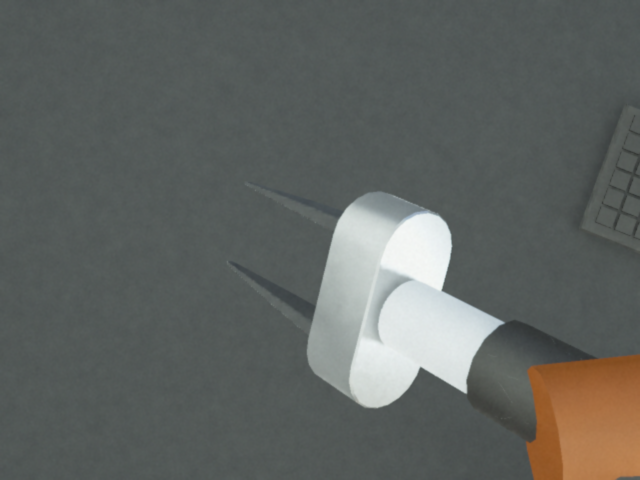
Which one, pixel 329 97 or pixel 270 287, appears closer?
pixel 270 287

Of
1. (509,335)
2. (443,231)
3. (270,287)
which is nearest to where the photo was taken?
(509,335)

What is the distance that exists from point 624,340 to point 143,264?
0.458m

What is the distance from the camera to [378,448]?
2.725ft

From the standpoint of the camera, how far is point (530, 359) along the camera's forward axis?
1.366 feet

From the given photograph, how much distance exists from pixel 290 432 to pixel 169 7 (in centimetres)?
42.8

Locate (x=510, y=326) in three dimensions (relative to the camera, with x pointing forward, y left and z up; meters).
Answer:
(0.439, -0.093, -0.042)

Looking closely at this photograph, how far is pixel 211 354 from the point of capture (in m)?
0.842

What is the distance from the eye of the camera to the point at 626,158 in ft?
2.790

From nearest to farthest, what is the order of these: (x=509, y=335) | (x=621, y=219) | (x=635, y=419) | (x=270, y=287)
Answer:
(x=635, y=419) → (x=509, y=335) → (x=270, y=287) → (x=621, y=219)

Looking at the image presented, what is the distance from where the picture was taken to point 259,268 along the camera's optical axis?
33.58 inches

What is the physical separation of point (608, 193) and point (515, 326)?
45.1 cm

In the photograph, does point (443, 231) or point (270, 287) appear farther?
point (270, 287)

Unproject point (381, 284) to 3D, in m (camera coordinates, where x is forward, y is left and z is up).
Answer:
(0.486, -0.033, -0.024)

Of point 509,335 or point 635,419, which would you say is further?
point 509,335

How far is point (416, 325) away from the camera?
1.540ft

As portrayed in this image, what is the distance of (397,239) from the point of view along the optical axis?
0.483 meters

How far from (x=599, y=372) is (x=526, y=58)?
21.75 inches

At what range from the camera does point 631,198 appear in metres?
0.845

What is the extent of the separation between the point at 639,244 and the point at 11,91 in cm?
61.7

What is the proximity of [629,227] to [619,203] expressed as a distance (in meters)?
0.024

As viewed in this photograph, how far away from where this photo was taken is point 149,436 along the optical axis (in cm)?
83.2

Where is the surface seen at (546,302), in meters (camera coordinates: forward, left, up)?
(0.849, -0.213, -0.059)
